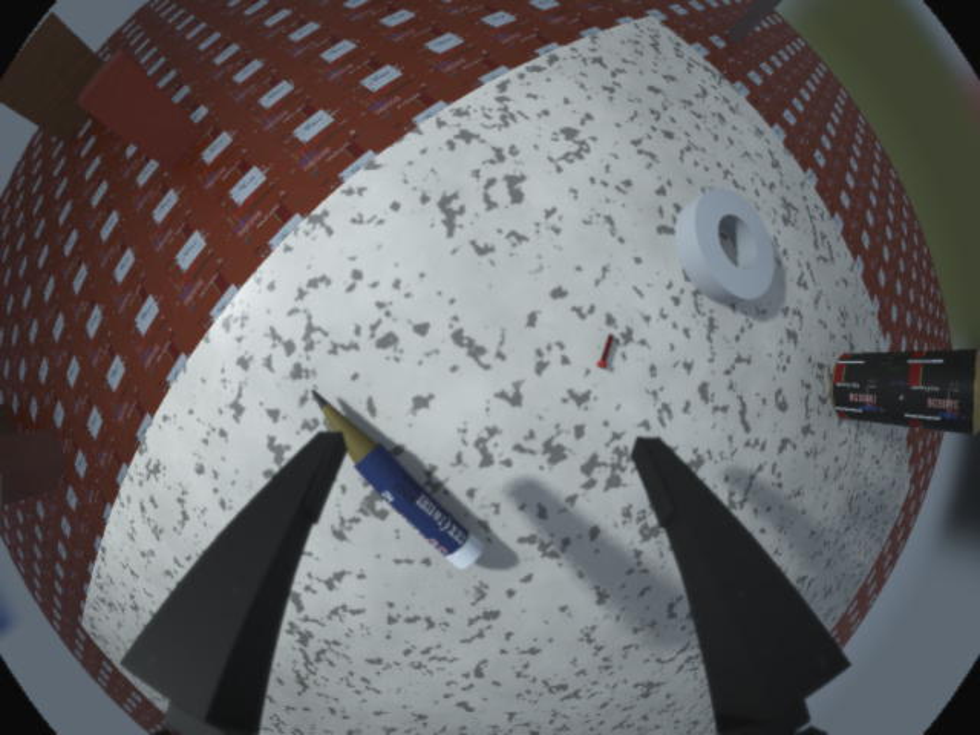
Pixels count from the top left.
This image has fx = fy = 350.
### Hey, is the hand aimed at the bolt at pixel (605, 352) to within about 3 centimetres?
No.

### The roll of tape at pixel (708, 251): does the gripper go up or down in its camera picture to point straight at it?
Up.

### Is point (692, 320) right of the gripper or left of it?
Right.

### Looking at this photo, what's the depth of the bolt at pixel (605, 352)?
16 centimetres.

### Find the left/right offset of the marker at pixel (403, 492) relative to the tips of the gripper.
Left by 4 centimetres.

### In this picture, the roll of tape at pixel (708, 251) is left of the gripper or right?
Right.

